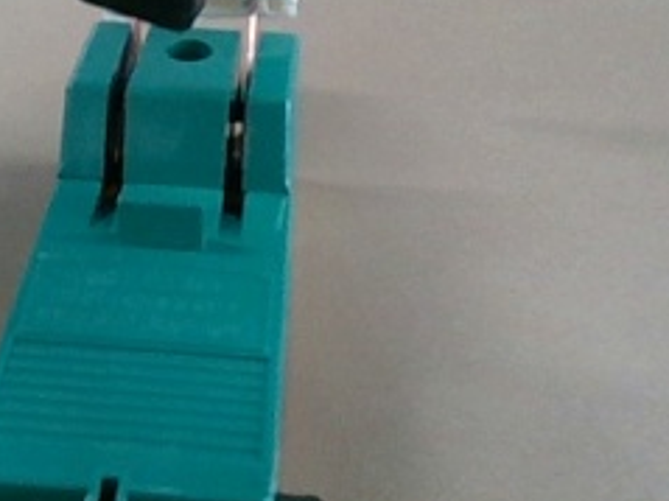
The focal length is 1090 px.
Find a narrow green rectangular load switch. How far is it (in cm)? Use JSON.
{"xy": [118, 466], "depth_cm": 14.6}
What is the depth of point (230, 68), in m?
0.197
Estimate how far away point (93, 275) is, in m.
0.176
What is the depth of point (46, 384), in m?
0.157
